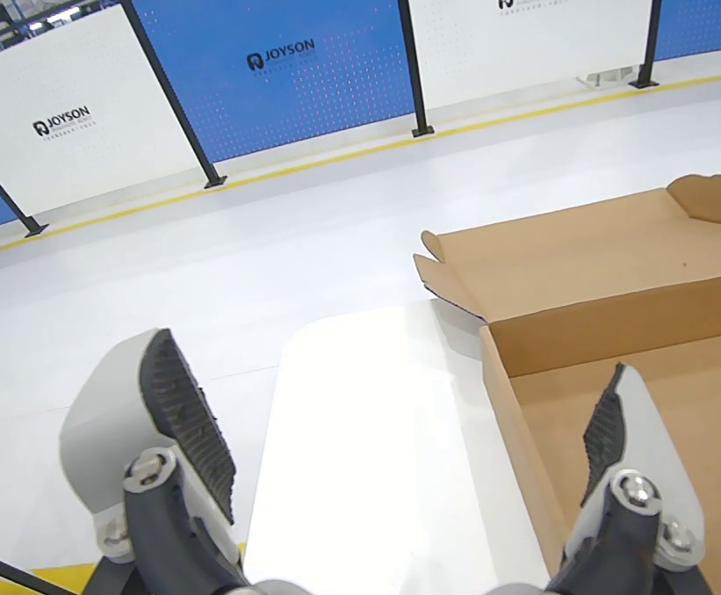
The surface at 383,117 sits 9.8 feet from the camera.
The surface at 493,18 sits 8.6 feet from the camera.
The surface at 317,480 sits 1.1 feet from the camera.
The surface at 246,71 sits 9.3 feet from the camera.
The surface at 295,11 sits 8.6 feet from the camera.
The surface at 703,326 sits 1.1 feet from the camera.
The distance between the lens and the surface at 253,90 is 9.5 feet.
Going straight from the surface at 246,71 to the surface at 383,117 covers 3.0 feet.
